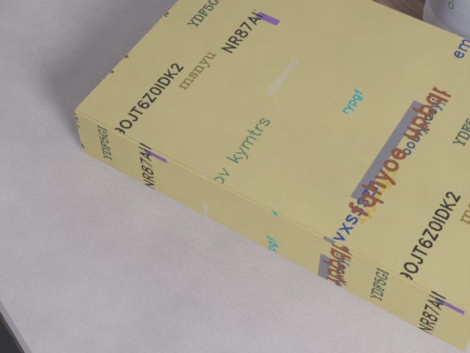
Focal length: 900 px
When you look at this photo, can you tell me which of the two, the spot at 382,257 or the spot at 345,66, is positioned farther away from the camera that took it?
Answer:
spot at 345,66
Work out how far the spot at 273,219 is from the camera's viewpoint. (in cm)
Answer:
33.5
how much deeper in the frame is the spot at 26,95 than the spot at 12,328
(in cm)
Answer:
6.6
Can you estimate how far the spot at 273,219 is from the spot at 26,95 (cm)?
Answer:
13.7
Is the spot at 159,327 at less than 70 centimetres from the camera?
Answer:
yes
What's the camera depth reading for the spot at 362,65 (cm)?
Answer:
37.4
